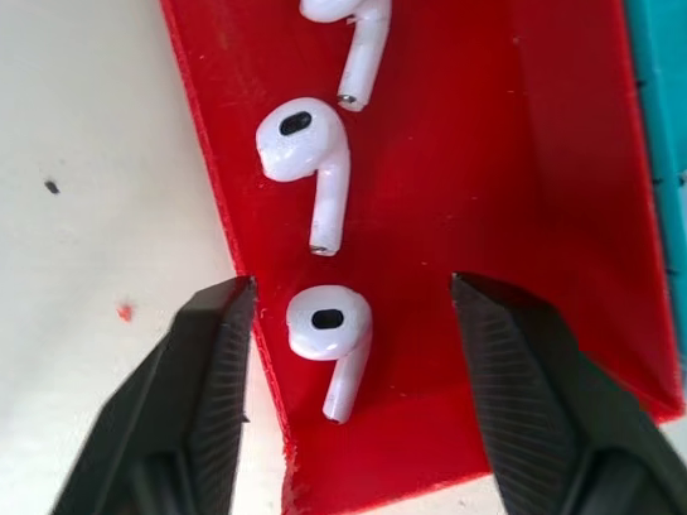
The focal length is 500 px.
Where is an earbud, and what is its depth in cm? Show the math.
Position in the image: (329, 318)
Edges: (329, 285), (329, 418)
Size in the image = 418 − 285 = 133 px
Physical size ≈ 3.6 cm
Depth = focal length × physical size ÷ size in the image = 500 × 3.6 ÷ 133 = 13.5 cm
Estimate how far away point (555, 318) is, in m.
0.075
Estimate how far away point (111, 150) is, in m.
0.142
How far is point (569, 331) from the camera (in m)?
0.072
